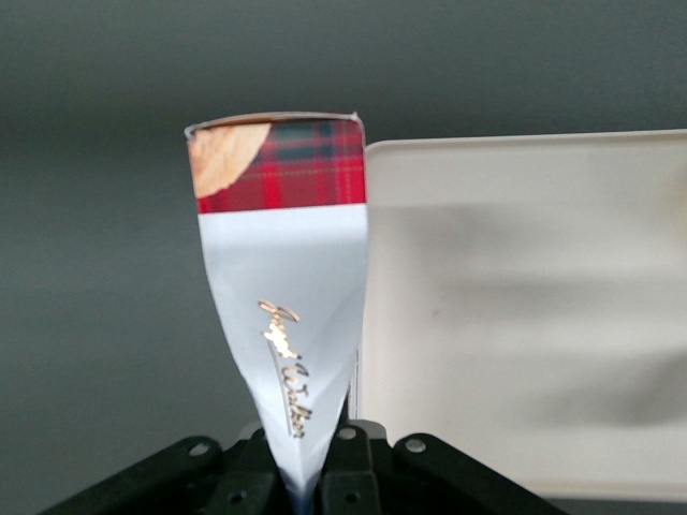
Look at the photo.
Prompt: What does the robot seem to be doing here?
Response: Picking up or moving a package

Prompt: distance from pixel x=400, y=69 to the cream tray at pixel x=537, y=322?
Response: About 21.8 cm, straight-line.

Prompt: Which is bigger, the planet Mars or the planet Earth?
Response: Earth

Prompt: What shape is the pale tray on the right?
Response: Rectangular with rounded corners

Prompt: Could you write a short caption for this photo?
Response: A robot gripper holds a white and red tartan package beside a pale tray.

